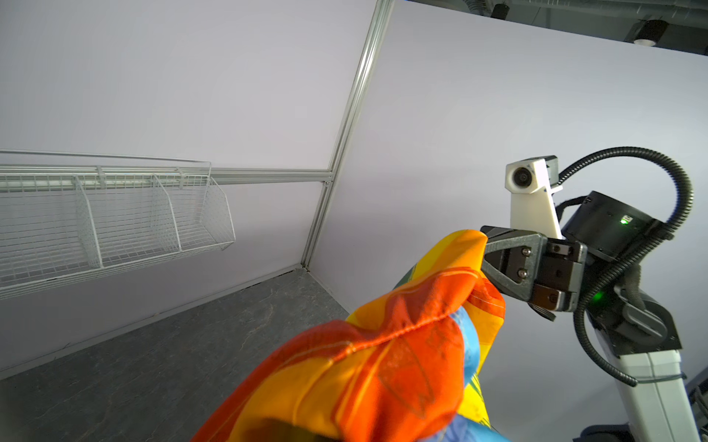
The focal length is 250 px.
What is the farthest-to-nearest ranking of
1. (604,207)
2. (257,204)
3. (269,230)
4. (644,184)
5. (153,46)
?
1. (269,230)
2. (257,204)
3. (644,184)
4. (153,46)
5. (604,207)

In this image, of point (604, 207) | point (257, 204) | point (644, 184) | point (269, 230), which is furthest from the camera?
point (269, 230)

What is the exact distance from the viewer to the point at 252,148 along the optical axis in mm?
672

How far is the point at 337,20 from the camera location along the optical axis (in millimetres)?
686

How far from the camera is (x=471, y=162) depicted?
69.0cm

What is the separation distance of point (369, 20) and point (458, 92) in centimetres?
35.2

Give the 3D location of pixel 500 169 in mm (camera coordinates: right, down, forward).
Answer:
(372, -117, 651)

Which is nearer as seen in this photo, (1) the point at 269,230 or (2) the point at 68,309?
(2) the point at 68,309

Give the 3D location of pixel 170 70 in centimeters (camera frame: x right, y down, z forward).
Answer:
(-35.6, -26.1, 47.1)

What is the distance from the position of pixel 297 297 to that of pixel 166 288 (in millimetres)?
387

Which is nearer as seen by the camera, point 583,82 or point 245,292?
point 583,82

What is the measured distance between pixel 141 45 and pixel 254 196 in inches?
15.65

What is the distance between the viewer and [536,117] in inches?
23.61

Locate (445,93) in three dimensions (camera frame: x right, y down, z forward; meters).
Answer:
(0.248, -0.331, 0.708)

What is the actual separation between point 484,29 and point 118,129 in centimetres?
84.3

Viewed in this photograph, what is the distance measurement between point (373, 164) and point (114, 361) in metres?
0.822

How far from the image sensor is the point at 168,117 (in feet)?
1.650

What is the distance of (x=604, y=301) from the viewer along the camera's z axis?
28.7 cm

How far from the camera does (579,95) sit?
1.815 feet

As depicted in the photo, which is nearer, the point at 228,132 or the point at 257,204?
the point at 228,132

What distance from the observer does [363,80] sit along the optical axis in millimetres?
827

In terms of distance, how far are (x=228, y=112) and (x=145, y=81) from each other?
15.3 centimetres

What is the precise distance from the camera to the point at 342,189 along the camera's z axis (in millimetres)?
954
